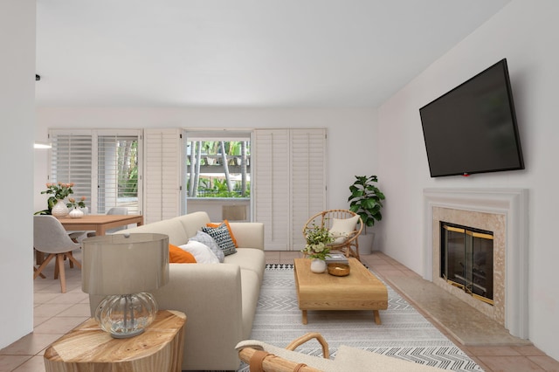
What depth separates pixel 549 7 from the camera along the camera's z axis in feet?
7.30

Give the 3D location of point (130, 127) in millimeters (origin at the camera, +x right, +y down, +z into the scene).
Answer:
(-2734, -1066, 6012)

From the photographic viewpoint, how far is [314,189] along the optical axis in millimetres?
6004

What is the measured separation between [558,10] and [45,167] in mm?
7211

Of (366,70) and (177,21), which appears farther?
(366,70)

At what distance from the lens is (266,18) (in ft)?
9.43

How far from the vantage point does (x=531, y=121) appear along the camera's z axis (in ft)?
7.84

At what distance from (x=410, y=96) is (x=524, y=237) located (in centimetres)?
270

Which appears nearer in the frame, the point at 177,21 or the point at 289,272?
the point at 177,21

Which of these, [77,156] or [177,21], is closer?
[177,21]

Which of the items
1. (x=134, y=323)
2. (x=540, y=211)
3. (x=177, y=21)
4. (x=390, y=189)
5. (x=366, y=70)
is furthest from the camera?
(x=390, y=189)

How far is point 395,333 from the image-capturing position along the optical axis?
8.48ft

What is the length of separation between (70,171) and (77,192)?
1.30 feet

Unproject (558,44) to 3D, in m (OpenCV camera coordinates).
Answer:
(1.83, -0.93, 2.14)

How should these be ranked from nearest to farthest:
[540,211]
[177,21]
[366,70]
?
[540,211], [177,21], [366,70]

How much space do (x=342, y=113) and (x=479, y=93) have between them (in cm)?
337

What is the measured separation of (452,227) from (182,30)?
3.41m

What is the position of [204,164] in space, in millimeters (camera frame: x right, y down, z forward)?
(-2056, -589, 9016)

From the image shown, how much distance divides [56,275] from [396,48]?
16.1ft

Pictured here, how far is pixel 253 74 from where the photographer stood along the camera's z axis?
425 cm

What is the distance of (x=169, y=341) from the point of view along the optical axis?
1.45 metres

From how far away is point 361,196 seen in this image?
5652 mm

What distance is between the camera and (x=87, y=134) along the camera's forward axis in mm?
5926
